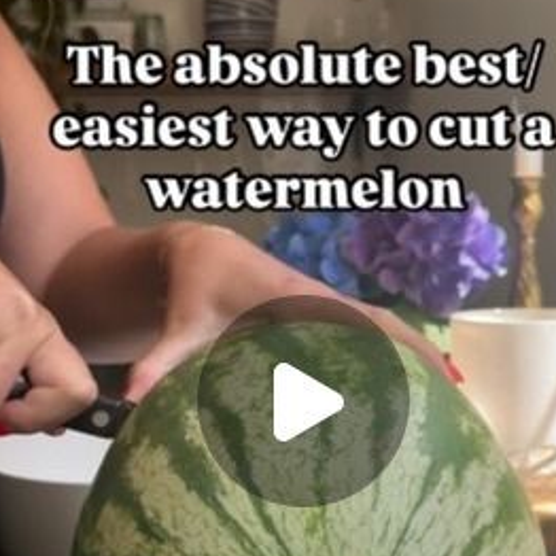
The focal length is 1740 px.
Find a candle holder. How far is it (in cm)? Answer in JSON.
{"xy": [527, 242], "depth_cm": 150.5}
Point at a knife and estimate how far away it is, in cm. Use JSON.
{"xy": [83, 421], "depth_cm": 100.4}
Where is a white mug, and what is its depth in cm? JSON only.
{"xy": [531, 374], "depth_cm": 128.8}
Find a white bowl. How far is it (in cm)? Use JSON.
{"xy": [39, 497], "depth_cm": 110.2}
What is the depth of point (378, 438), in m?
0.824
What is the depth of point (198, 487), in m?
0.824
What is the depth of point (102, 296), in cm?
142.4
